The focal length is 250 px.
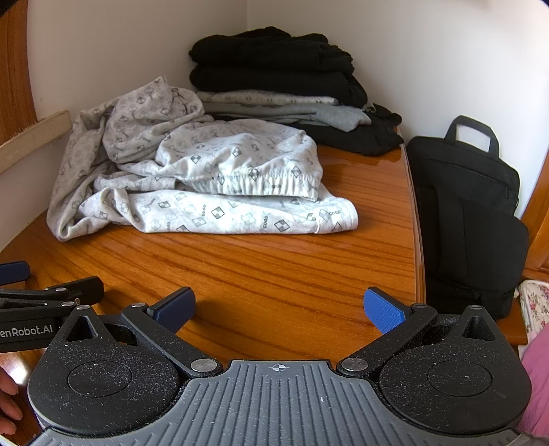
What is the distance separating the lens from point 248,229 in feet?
0.66

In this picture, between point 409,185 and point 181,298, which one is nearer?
point 181,298

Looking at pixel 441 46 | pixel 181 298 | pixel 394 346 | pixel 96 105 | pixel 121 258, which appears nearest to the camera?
pixel 394 346

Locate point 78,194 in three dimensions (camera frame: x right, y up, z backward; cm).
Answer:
(-20.7, 3.6, -20.9)

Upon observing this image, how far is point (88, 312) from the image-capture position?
0.07 m

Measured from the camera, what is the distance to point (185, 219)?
0.666 feet

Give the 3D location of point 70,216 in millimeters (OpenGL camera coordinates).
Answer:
(-201, 13, -191)

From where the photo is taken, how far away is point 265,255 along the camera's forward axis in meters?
0.19

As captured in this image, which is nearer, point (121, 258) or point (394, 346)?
point (394, 346)

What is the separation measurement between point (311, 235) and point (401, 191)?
14.0 centimetres

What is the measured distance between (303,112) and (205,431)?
1.372ft

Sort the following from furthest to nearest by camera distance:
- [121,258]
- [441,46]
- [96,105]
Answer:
[441,46], [96,105], [121,258]

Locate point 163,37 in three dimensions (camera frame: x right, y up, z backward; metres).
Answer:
(-0.209, 0.348, -0.339)

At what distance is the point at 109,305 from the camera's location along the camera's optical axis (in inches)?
5.73

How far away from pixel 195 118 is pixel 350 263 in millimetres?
254

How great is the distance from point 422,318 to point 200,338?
115 millimetres

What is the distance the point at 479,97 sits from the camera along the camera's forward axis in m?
0.46

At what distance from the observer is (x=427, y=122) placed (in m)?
0.55

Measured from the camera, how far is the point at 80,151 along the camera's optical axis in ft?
0.76

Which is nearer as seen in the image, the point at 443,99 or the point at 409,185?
the point at 409,185

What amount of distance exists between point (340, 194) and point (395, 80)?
483 mm

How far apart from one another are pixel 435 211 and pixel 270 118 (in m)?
0.39

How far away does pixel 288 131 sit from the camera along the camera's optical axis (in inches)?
13.21
